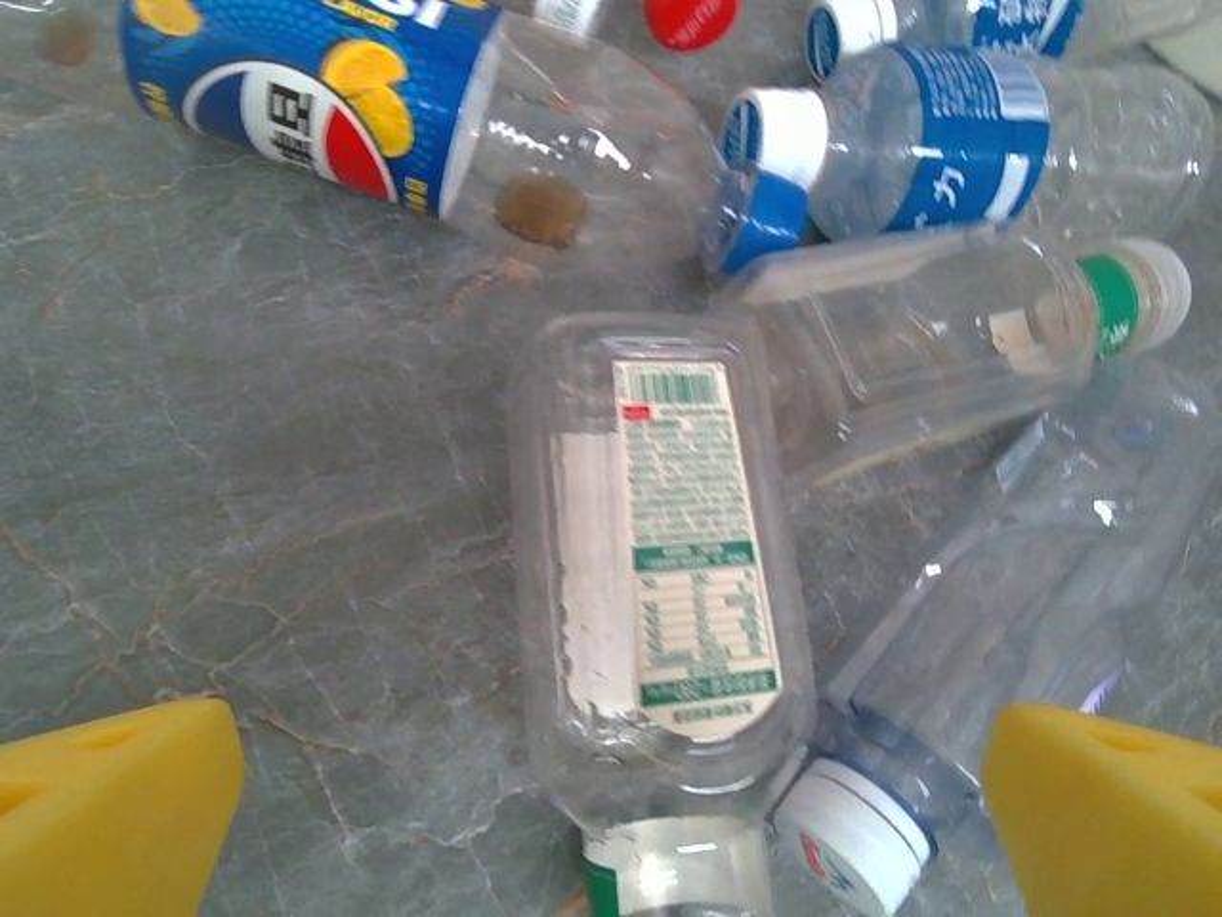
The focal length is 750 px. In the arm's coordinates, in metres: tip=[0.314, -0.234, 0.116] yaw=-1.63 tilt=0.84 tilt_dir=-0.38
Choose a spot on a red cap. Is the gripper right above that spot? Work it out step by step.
Red cap: at (676, 27)
Going straight down, the gripper lands at: (480, 729)
Error right in the image: about 0.047 m
Error up in the image: about 0.211 m
Image right, in the arm's axes = (cos(yaw), sin(yaw)) = (cos(-1.63), sin(-1.63)) = (-0.059, -0.998)
Image up, in the arm's axes = (-sin(yaw), cos(yaw)) = (0.998, -0.059)
Move = error right * image right + error up * image up = 0.047 * (-0.059, -0.998) + 0.211 * (0.998, -0.059) = (0.208, -0.059) m
Target = tip + move = (0.314, -0.234) + (0.208, -0.059) = (0.522, -0.293) m
Length of the move = sqrt(0.208^2 + (-0.059)^2) = 0.216 m
Lined up (within 0.02 m)? 0.216 >= 0.02, so no
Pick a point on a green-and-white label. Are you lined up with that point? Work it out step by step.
Green-and-white label: at (707, 644)
Going straight down, the gripper lands at: (480, 729)
Error right in the image: about 0.035 m
Error up in the image: about 0.017 m
Image right, in the arm's axes = (cos(yaw), sin(yaw)) = (cos(-1.63), sin(-1.63)) = (-0.059, -0.998)
Image up, in the arm's axes = (-sin(yaw), cos(yaw)) = (0.998, -0.059)
Move = error right * image right + error up * image up = 0.035 * (-0.059, -0.998) + 0.017 * (0.998, -0.059) = (0.015, -0.036) m
Target = tip + move = (0.314, -0.234) + (0.015, -0.036) = (0.329, -0.270) m
Length of the move = sqrt(0.015^2 + (-0.036)^2) = 0.039 m
Lined up (within 0.02 m)? 0.039 >= 0.02, so no
